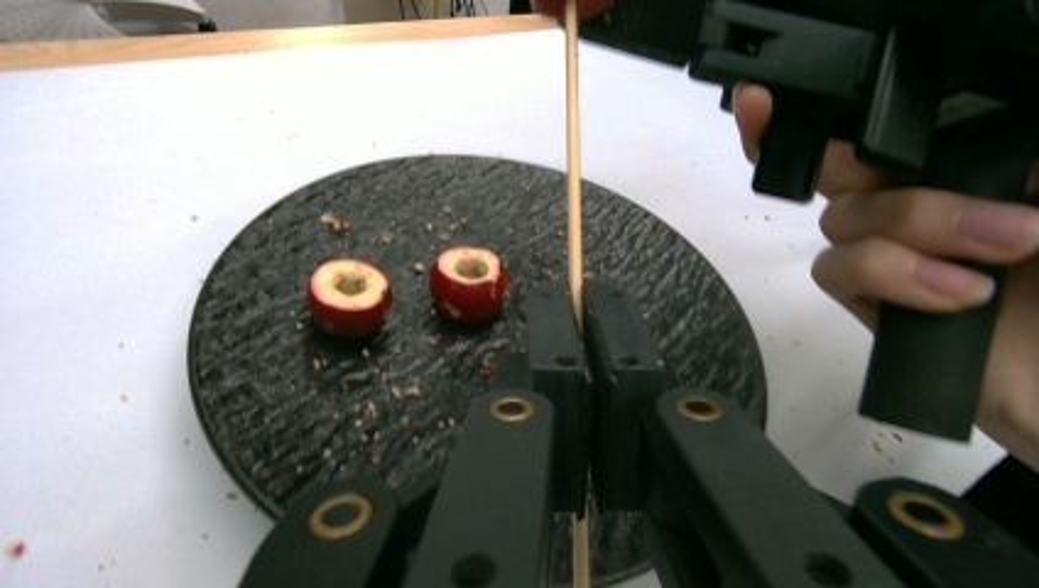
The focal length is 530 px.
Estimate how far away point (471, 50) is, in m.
0.444
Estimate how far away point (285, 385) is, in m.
0.169
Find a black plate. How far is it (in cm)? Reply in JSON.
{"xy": [322, 410], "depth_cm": 16.7}
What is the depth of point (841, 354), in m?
0.251
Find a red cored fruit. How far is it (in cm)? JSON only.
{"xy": [351, 292], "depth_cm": 19.7}
